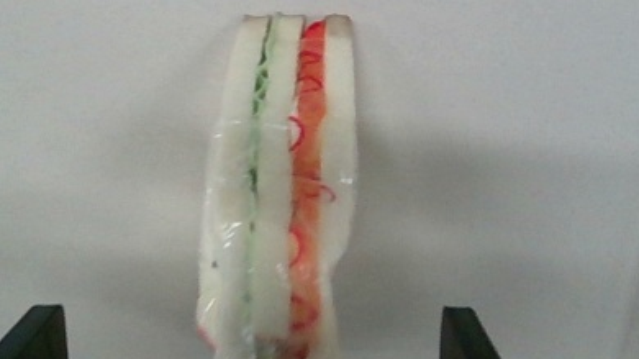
(1) The gripper tips — how far from the sandwich at x=277, y=204? Report lengths in meters. Number only.
Solution: 0.057
